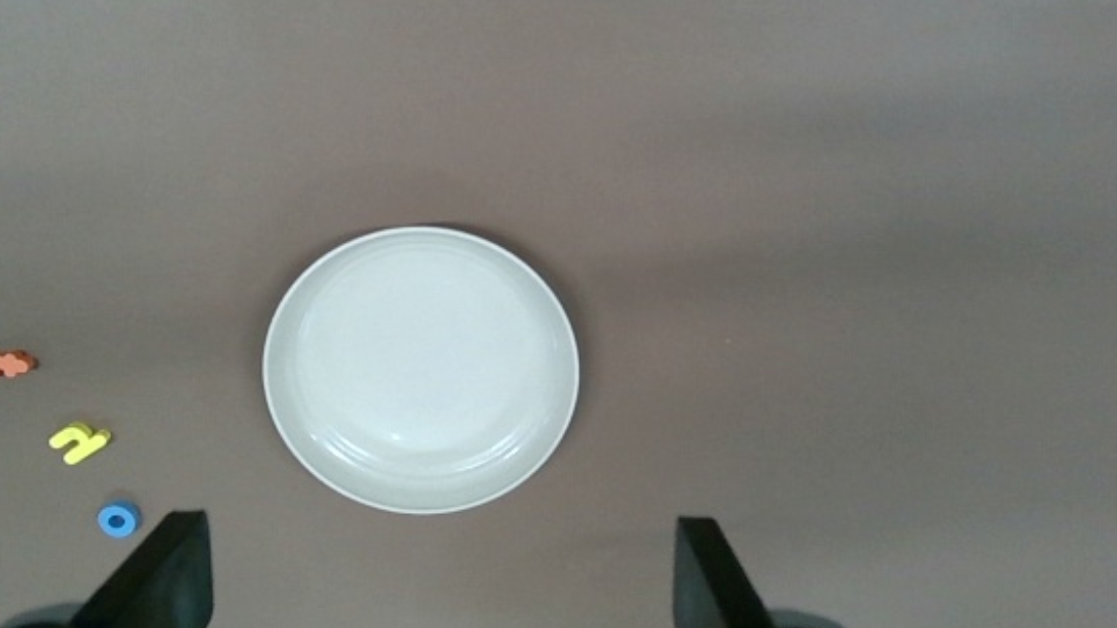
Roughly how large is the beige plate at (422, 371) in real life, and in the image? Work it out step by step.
Physical span ≈ 19.9 cm
Edges: (262, 371), (579, 371)
Apparent span = 579 - 262 = 317 px
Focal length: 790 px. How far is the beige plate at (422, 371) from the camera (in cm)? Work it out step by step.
Depth = focal length × physical span / apparent span = 790 × 19.9 / 317 = 49.6 cm
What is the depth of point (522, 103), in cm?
47.1
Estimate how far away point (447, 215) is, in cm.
49.1
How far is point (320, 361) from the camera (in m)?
0.513
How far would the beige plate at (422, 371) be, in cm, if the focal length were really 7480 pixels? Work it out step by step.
Depth = focal length × physical span / apparent span = 7480 × 19.9 / 317 = 469.6 cm
